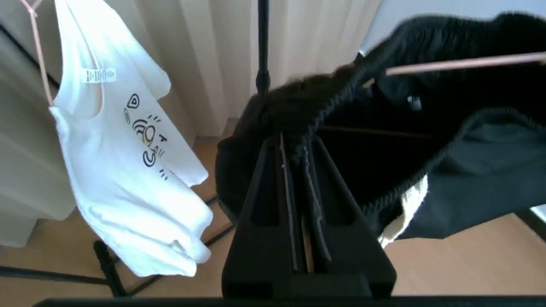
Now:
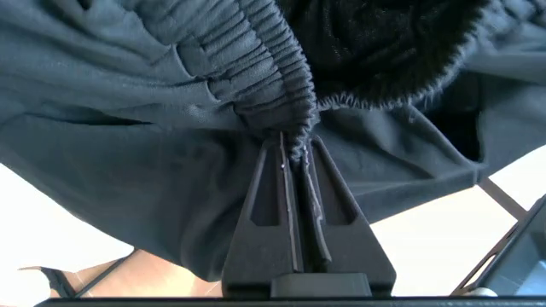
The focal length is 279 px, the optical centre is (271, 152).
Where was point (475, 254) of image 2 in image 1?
out of view
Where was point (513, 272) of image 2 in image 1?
out of view
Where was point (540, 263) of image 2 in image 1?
out of view
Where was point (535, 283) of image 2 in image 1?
out of view
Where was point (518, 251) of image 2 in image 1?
out of view
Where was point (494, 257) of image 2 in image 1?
out of view
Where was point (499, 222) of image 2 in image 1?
out of view
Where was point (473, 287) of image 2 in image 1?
out of view
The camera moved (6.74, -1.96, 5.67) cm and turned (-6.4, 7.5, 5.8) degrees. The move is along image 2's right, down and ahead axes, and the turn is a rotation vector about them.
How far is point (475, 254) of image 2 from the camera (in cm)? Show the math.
In image 1: out of view, so can't triangulate
Depth ≈ 131.2 cm
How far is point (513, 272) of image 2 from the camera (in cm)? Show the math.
In image 1: out of view, so can't triangulate
Depth ≈ 37.5 cm
